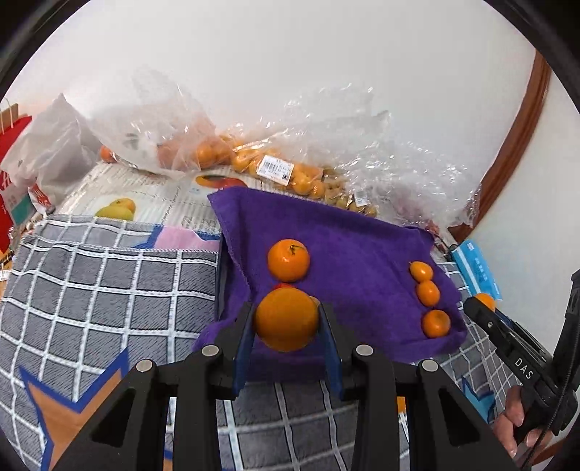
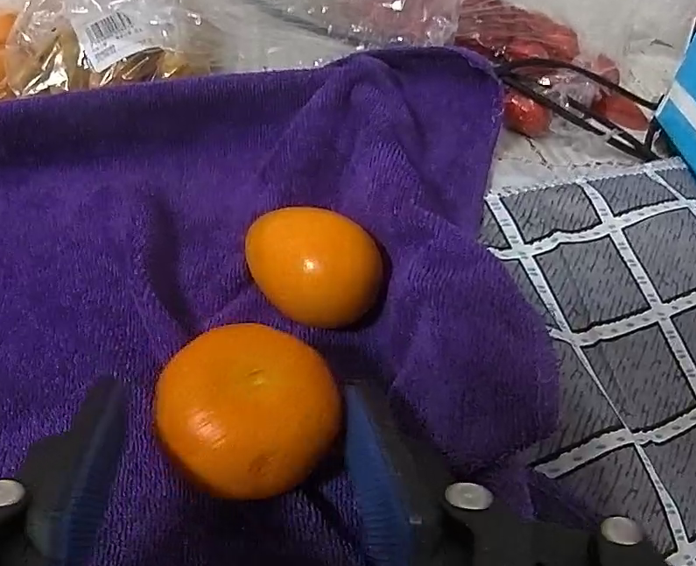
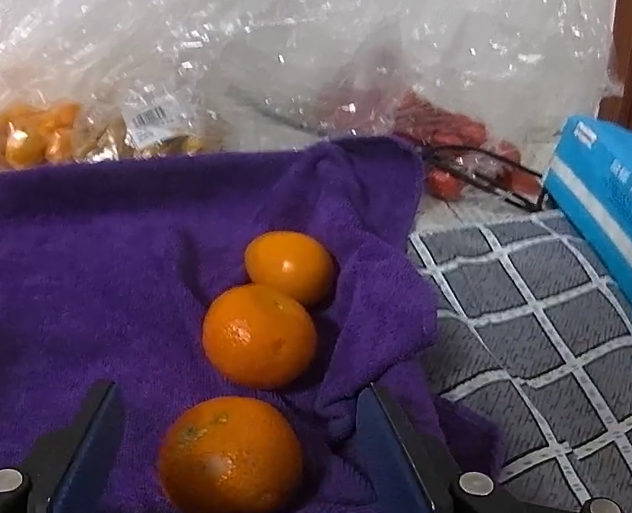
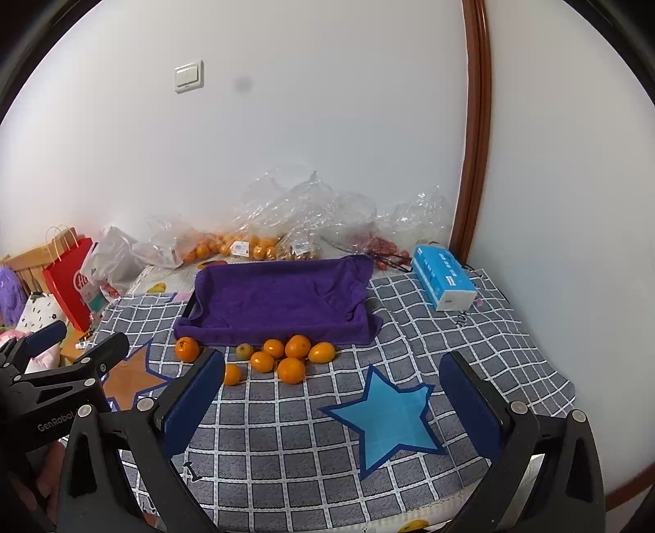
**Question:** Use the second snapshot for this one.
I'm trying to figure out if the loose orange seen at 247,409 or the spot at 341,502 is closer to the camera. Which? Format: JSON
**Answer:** {"answer": "loose orange seen at 247,409"}

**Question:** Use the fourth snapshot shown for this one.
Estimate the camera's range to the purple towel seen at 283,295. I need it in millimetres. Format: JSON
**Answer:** {"answer_mm": 501}

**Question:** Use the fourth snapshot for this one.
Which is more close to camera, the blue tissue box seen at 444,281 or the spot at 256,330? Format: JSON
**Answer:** {"answer": "spot at 256,330"}

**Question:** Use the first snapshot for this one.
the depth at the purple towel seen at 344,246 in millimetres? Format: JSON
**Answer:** {"answer_mm": 303}

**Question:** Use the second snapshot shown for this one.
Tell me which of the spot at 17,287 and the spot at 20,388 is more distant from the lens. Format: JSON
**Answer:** {"answer": "spot at 17,287"}

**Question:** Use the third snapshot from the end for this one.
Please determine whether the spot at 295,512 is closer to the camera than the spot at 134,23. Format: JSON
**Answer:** {"answer": true}

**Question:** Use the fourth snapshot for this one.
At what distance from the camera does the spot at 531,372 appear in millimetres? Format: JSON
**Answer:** {"answer_mm": 326}

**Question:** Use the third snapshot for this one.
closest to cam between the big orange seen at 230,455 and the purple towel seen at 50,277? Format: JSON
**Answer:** {"answer": "big orange"}

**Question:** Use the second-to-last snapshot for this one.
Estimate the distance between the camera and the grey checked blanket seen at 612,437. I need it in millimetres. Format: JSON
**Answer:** {"answer_mm": 150}

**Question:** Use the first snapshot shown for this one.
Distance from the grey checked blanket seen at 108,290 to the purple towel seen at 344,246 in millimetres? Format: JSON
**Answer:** {"answer_mm": 289}

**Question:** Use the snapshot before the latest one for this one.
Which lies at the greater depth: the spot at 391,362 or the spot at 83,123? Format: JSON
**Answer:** {"answer": "spot at 83,123"}

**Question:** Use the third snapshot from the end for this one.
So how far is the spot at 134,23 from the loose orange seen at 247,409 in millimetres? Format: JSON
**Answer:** {"answer_mm": 207}

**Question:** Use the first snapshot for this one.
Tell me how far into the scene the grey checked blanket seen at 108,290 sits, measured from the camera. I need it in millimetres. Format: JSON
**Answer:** {"answer_mm": 155}

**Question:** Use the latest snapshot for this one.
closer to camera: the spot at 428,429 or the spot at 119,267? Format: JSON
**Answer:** {"answer": "spot at 428,429"}

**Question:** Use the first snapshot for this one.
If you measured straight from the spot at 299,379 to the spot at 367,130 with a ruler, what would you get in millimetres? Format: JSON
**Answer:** {"answer_mm": 411}

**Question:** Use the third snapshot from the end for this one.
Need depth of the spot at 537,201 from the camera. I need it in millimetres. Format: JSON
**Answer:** {"answer_mm": 199}

